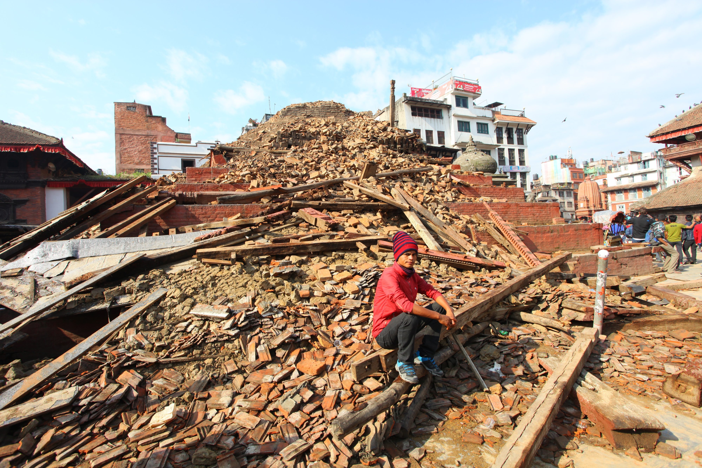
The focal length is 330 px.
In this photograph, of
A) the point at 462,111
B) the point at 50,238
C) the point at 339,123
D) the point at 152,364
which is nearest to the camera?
the point at 152,364

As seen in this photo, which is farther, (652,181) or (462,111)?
(652,181)

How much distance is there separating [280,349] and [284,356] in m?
0.10

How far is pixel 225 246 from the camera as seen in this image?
240 inches

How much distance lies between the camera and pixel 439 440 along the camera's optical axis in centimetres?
301

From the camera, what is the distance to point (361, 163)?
12.5 m

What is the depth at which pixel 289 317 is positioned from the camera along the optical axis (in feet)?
14.1

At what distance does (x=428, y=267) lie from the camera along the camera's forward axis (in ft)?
21.0

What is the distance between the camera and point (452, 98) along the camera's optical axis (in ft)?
135

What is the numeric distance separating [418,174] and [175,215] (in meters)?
8.60

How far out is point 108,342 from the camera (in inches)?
158

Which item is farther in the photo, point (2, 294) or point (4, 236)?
point (4, 236)

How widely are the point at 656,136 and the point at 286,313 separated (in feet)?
102

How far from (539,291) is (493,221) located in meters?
4.95

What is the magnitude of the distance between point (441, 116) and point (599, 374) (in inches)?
1571

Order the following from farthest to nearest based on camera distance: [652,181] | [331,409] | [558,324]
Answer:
[652,181] → [558,324] → [331,409]

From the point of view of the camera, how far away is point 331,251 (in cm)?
639

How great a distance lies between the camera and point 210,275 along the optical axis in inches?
201

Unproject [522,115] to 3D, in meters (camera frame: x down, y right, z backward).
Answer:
(-16.63, 24.00, -46.94)

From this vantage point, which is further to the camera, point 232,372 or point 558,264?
point 558,264

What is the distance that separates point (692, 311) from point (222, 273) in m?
7.54

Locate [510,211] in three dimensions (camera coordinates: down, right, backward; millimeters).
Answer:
(-769, 5369, -11273)

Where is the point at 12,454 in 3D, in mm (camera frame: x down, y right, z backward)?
(1830, -2803, -2771)
